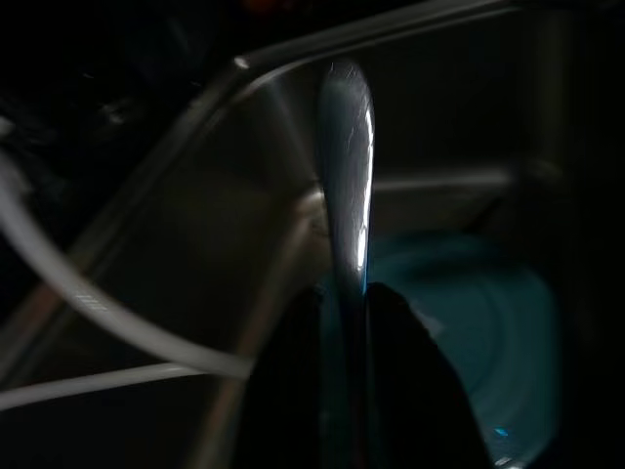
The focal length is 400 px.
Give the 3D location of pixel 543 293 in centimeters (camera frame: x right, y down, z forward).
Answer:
(16.3, 4.3, 27.9)

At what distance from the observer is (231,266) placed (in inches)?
15.36

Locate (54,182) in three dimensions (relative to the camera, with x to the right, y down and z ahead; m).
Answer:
(-0.205, -0.040, 0.314)

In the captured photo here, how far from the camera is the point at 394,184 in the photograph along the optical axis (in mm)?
474

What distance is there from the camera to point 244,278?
1.333ft

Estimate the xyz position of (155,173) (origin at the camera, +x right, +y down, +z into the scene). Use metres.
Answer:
(-0.130, -0.049, 0.328)

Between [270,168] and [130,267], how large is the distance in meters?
0.195

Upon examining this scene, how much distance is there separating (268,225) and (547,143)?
29.9 centimetres

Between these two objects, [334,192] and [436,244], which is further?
[436,244]

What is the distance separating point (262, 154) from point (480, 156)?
238 millimetres

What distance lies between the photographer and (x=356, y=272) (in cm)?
10.0

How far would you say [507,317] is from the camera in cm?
27.8

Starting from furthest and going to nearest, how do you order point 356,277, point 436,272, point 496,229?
point 496,229 → point 436,272 → point 356,277

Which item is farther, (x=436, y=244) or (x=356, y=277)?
(x=436, y=244)

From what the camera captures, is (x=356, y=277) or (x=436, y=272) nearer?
(x=356, y=277)

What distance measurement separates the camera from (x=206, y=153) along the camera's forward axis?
36.4 centimetres

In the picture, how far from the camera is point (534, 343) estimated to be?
0.848 ft

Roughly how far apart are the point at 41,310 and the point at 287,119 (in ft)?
0.953

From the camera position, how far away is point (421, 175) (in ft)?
1.517

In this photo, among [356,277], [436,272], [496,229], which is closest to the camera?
[356,277]

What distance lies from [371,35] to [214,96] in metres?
0.165

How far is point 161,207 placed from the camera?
1.056 feet

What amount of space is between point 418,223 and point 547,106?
16.6 cm
